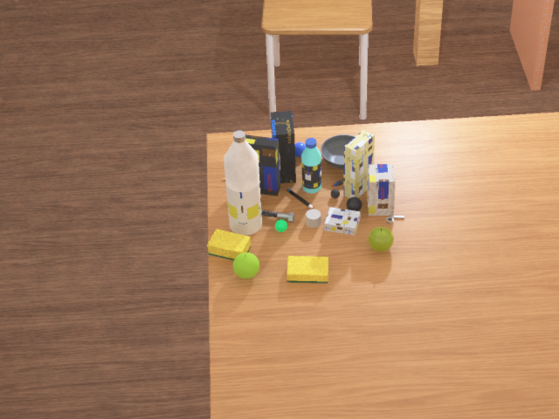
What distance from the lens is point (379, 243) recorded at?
9.544ft

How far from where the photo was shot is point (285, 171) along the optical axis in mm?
3124

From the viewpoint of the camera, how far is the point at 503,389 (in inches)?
102.83

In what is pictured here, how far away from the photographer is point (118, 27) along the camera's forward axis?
5.339 m

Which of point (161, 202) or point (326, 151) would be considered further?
point (161, 202)

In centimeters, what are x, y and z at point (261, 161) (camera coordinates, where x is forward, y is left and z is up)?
(304.2, 4.8, 13.0)

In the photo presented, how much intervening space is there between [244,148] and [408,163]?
1.888 ft

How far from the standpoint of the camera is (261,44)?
5.196m

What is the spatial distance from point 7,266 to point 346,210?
169.2cm

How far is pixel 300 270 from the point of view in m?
2.868

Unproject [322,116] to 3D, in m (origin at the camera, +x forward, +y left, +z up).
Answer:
(4.800, -0.183, 0.394)

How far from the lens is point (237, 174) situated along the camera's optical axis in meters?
2.863

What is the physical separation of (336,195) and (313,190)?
71 millimetres

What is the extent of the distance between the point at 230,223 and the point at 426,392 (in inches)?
28.75

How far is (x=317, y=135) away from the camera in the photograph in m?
3.303

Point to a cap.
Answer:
(313,218)

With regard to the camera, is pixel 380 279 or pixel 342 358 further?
pixel 380 279

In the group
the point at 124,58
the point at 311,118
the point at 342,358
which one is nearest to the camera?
the point at 342,358
